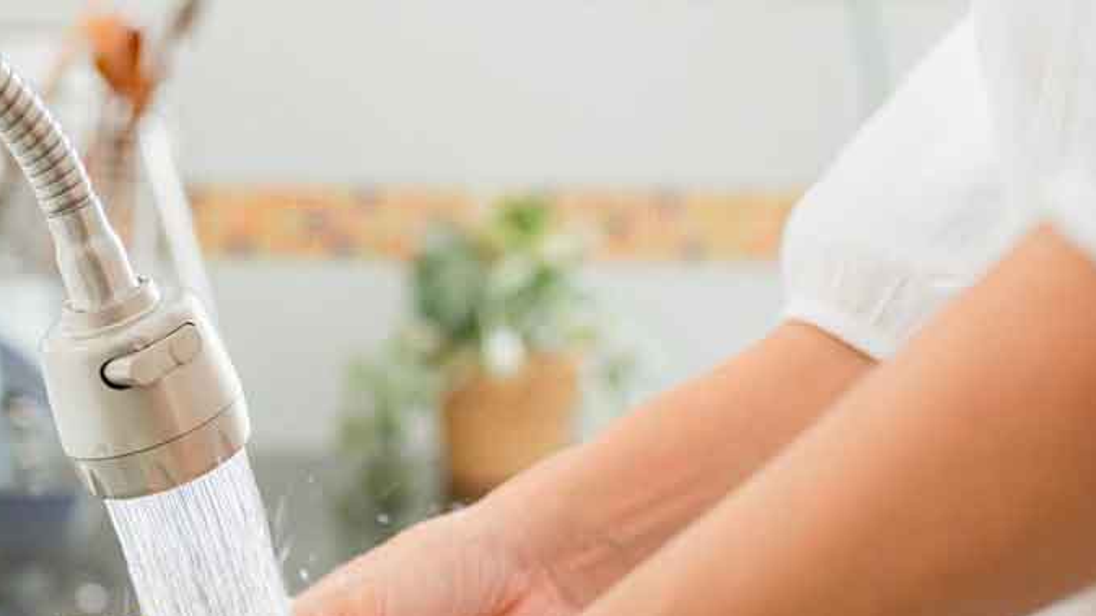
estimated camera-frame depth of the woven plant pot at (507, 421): 1.96 m.
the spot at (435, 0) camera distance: 2.13 m.
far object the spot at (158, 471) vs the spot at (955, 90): The spot at (955, 90).
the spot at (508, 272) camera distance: 1.94 m.
